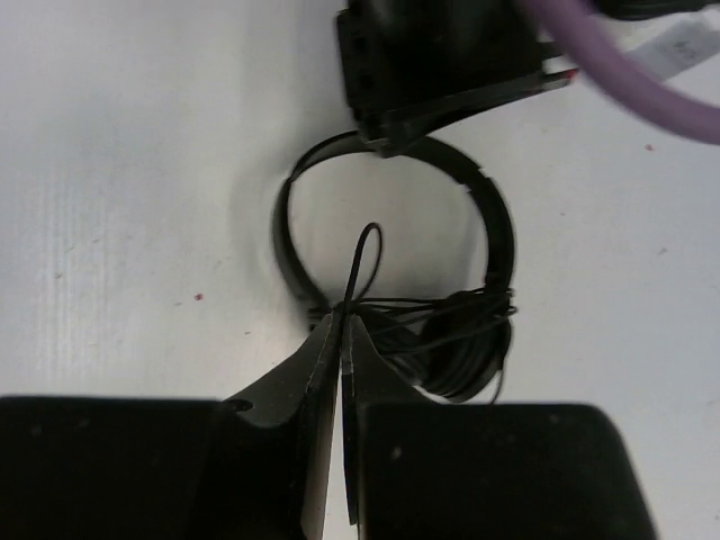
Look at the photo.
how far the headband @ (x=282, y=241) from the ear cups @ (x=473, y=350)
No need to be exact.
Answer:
13 cm
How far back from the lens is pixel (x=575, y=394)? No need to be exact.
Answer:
38 cm
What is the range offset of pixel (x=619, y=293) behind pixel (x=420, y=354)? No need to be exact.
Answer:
11 cm
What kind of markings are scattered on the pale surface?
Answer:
Small reddish-brown specks are scattered across it.
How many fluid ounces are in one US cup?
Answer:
8 fluid ounces
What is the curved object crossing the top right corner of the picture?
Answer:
It is a smooth, purple, tube-like object.
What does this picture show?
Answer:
A gripper's dark fingers hold a thin black cable above a pair of black headphones lying on a pale surface, with a dark device and a purple tube-like object at the top.
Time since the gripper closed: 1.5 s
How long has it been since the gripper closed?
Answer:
1.5 seconds
